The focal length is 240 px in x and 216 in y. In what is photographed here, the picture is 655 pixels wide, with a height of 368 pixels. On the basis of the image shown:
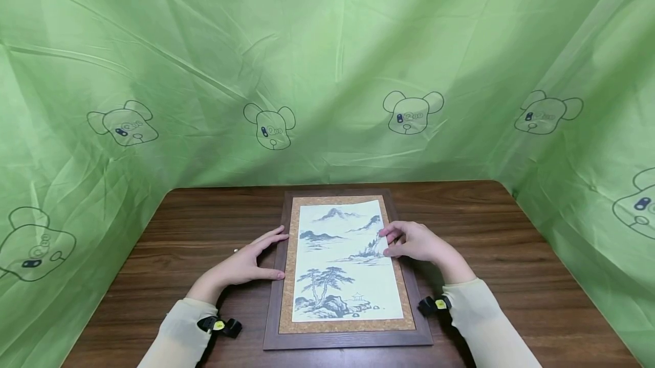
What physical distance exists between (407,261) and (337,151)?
33.2 cm

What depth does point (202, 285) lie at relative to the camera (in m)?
0.427

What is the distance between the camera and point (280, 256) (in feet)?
1.770

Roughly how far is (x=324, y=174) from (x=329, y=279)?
30.6 cm

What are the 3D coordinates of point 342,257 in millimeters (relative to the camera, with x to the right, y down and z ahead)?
(29, 184, 532)

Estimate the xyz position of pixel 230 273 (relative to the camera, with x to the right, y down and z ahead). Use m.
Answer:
(-0.184, 0.187, 0.444)

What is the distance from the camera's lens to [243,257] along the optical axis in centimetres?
48.3

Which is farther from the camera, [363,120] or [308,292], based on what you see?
[363,120]

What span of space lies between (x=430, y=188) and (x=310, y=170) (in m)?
0.352

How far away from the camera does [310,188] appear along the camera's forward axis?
0.694 meters

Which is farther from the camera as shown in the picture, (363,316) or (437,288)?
(437,288)

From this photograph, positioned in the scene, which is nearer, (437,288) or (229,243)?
(437,288)

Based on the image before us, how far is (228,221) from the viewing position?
2.048ft

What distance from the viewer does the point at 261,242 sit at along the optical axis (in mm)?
525

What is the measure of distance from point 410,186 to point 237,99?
512 mm

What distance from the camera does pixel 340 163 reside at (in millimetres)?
646

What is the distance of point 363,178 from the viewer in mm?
687

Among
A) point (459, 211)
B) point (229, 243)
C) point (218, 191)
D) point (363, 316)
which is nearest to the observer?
point (363, 316)

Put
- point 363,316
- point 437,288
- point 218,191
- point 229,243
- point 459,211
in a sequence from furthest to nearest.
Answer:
point 218,191 > point 459,211 > point 229,243 > point 437,288 > point 363,316

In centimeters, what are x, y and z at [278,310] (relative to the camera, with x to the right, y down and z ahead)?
(-9.8, 27.1, 45.8)

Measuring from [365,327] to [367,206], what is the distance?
294 mm

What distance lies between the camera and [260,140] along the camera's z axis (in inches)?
21.98

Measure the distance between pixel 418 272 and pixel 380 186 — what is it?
0.271 meters
